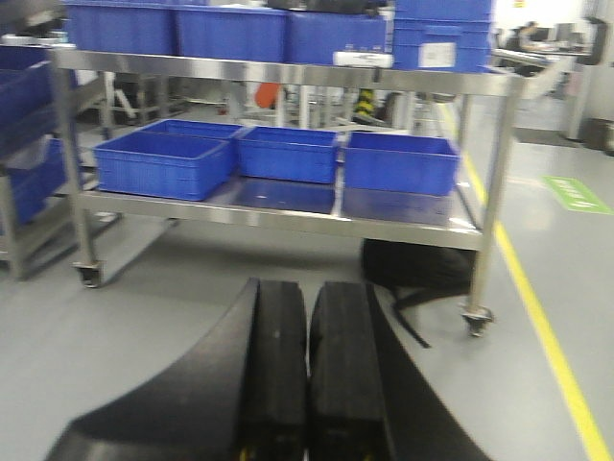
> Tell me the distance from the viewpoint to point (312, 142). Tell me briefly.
200 cm.
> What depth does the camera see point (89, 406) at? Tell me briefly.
Depth: 133 cm.
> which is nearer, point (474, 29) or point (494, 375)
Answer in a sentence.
Point (474, 29) sits closer.
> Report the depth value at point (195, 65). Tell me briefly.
Around 143 cm.
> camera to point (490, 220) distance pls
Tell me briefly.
146 cm from the camera.
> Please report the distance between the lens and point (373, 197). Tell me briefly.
Maybe 167 cm.
